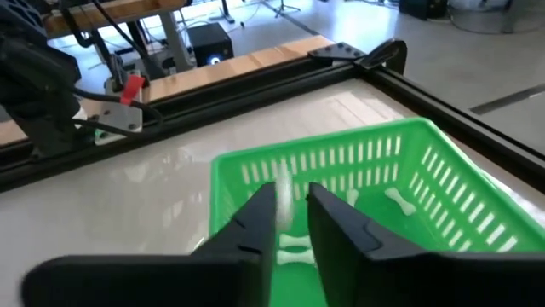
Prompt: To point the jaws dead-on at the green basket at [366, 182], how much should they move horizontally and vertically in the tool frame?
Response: 0.062 m to the right; 0.041 m down

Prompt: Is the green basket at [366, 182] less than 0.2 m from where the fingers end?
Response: yep

